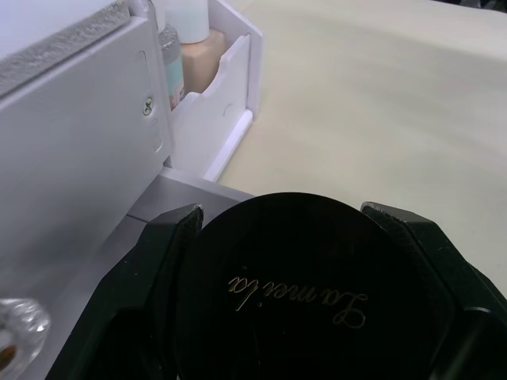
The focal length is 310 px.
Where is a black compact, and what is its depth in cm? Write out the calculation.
Location: (298, 285)
Endpoints: (98, 286), (494, 286)
Span in pixels = 494 - 98 = 396 px
True span ≈ 7.9 cm
Distance from the camera = focal length · true span / span in pixels = 310 · 7.9 / 396 = 6.2 cm
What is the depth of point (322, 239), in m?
0.071
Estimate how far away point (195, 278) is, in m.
0.066
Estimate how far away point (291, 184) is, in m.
0.222
